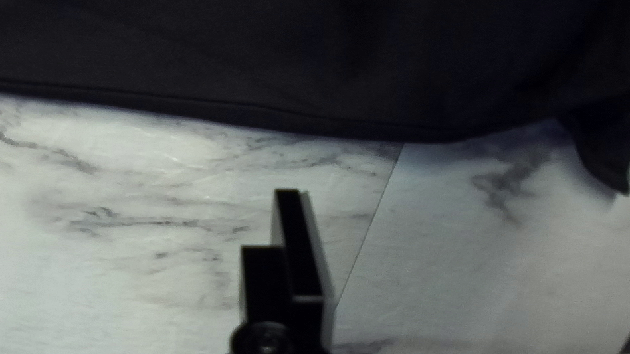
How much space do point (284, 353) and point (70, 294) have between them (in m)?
0.201

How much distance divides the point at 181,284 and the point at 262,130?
74mm

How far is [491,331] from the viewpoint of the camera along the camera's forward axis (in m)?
0.349

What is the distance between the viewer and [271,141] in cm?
27.5

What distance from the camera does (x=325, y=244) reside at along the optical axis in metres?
0.301

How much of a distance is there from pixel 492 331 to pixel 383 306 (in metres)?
0.062

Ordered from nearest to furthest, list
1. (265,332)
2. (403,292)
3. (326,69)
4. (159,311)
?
(265,332), (326,69), (159,311), (403,292)

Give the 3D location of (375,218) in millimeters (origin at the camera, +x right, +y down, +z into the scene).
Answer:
(24, 18, 303)

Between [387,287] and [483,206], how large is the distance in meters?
0.054

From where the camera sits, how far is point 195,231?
0.920 feet

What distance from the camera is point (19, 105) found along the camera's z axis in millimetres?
239

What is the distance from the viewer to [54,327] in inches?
10.94

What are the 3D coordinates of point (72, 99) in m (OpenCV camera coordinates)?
(-0.087, -0.028, 0.243)

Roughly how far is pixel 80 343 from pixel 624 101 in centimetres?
24.8

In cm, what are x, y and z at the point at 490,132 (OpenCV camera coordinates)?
(6.8, -1.7, 29.3)

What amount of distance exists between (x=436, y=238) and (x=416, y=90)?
7.4 centimetres

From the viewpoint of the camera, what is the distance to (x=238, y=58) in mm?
251

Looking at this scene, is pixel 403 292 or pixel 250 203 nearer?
pixel 250 203

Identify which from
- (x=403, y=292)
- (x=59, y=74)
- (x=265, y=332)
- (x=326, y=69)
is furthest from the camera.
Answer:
(x=403, y=292)

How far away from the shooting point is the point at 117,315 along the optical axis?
285 millimetres

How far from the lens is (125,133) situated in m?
0.255

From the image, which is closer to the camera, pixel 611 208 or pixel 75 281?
pixel 75 281

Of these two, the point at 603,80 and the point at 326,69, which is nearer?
the point at 326,69
